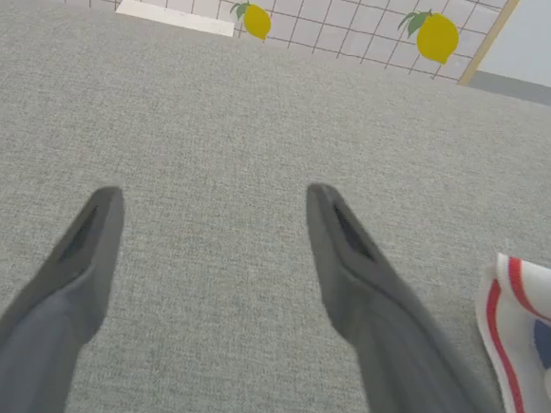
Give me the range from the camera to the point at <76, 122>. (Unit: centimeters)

24.6

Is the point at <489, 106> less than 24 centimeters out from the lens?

No.

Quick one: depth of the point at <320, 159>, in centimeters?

28.0

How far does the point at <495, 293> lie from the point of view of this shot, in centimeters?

21.4

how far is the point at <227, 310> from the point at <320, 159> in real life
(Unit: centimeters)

12.0

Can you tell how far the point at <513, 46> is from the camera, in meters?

1.108

